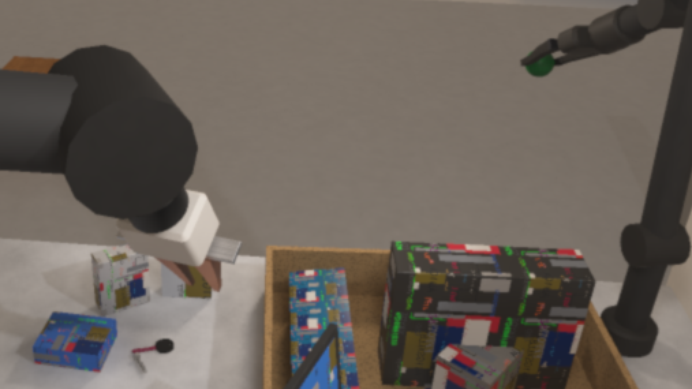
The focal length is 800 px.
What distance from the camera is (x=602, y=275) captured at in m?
2.803

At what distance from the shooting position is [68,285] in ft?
3.518

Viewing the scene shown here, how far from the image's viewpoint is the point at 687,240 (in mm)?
991

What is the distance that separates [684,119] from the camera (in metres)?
0.921

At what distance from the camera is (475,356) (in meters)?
0.928

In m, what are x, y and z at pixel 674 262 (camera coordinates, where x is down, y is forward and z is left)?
(0.079, 0.999, -0.384)

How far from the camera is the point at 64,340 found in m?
0.942

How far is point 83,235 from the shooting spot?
8.932 feet

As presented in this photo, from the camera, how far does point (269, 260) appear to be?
1.040m

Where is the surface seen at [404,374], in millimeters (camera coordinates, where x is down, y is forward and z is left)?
(210, 964, -66)
